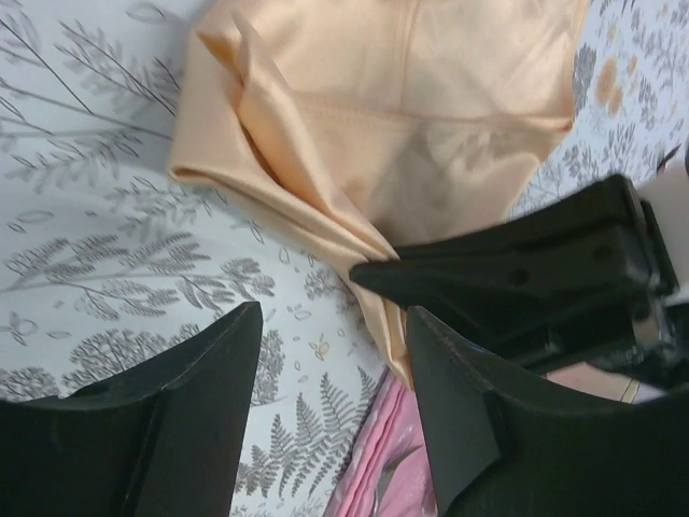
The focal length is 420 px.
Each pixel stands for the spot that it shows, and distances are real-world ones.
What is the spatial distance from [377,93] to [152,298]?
0.143 metres

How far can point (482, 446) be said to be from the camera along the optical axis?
0.238 feet

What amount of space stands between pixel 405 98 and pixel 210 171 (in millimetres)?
124

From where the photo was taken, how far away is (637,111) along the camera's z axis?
1.515ft

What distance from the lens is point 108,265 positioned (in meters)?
0.156

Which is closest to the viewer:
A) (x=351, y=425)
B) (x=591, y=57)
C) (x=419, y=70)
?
(x=419, y=70)

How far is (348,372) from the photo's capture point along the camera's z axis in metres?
0.273

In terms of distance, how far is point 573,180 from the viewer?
1.339ft

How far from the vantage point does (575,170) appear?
1.326 ft

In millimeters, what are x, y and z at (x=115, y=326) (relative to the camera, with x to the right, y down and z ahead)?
(-87, 25, 165)

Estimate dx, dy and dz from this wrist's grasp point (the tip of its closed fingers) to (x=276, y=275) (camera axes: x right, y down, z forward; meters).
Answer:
(-0.028, -0.012, 0.060)

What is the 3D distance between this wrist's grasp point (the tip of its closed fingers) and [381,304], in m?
0.089

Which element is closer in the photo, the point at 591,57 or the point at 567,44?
the point at 567,44

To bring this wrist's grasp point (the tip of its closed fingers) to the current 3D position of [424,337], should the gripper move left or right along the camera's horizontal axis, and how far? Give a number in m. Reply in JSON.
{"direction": "right", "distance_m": 0.026}

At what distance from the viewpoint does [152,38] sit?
0.141 meters

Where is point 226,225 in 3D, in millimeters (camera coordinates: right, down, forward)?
(-47, -16, 183)

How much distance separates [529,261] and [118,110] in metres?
0.171

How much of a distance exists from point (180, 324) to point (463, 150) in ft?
0.635

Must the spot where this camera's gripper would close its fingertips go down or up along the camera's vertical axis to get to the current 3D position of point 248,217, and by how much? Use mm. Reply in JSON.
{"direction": "up", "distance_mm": 38}

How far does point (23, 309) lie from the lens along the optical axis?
143mm

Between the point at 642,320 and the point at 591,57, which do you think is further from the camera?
the point at 591,57

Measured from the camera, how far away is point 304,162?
0.546 ft

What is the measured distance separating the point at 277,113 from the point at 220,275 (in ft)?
0.248

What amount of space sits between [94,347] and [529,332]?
0.188 meters

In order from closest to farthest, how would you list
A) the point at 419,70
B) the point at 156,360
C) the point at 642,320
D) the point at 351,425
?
1. the point at 156,360
2. the point at 642,320
3. the point at 419,70
4. the point at 351,425

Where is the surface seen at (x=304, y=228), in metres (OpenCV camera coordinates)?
(-0.014, -0.015, 0.187)
